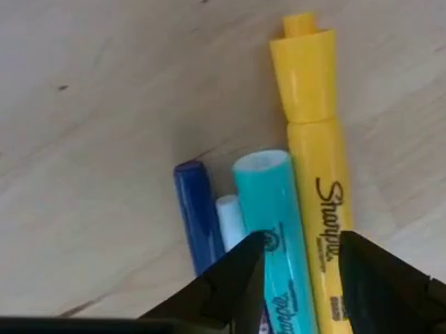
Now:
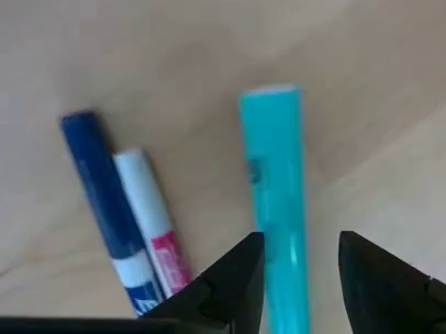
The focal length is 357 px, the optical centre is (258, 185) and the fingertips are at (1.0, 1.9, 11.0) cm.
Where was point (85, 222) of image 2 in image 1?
[179, 256]
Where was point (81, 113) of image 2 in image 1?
[195, 165]
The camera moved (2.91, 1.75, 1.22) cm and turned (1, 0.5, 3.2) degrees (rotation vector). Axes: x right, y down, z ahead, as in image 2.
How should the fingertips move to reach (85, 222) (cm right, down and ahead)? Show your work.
Same point in image 1: (179, 256)
Lens distortion: small
Corrected for the turn = (179, 256) rotated by (-1, -0.5, -3.2) degrees = (180, 267)
Disparity in x = 180 - 85 = 95 px
Pixels from centre = 180 - 258 = -78 px
Depth = (focal length * move right - pixels from centre * move ahead) / disparity = (357 * 2.91 - (-78) * 1.22) / 95 = (1038.87 - (-95.16)) / 95 = 1134.03 / 95 = 11.9 cm
Right of the camera = (x - centre x) * depth / focal length = (85 - 258) * 11.9 / 357 = -5.8 cm
Down from the camera = (y - centre y) * depth / focal length = (222 - 185) * 11.9 / 357 = 1.2 cm
Offset = (right, down, depth) - fingertips = (-5.8, 1.2, 11.9) - (1.0, 1.9, 11.0) = (-6.8, -0.7, 0.9) cm
Between the fingers? no
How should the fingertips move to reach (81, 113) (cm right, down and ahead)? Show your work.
Same point in image 1: (195, 165)
Lens distortion: small
Corrected for the turn = (195, 165) rotated by (-1, -0.5, -3.2) degrees = (191, 175)
Disparity in x = 191 - 81 = 110 px
Pixels from centre = 191 - 258 = -67 px
Depth = (focal length * move right - pixels from centre * move ahead) / disparity = (357 * 2.91 - (-67) * 1.22) / 110 = (1038.87 - (-81.74)) / 110 = 1120.61 / 110 = 10.2 cm
Right of the camera = (x - centre x) * depth / focal length = (81 - 258) * 10.2 / 357 = -5.1 cm
Down from the camera = (y - centre y) * depth / focal length = (113 - 185) * 10.2 / 357 = -2.1 cm
Offset = (right, down, depth) - fingertips = (-5.1, -2.1, 10.2) - (1.0, 1.9, 11.0) = (-6.1, -4.0, -0.8) cm
Between the fingers? no
